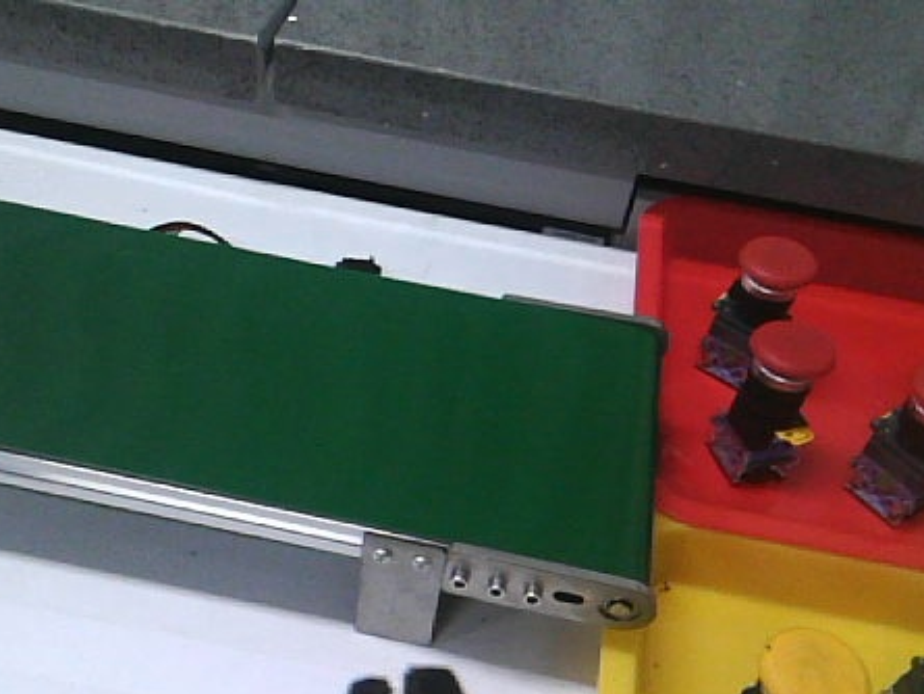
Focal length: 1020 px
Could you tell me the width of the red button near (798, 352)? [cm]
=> 4 cm
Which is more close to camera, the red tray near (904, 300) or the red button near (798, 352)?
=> The red button
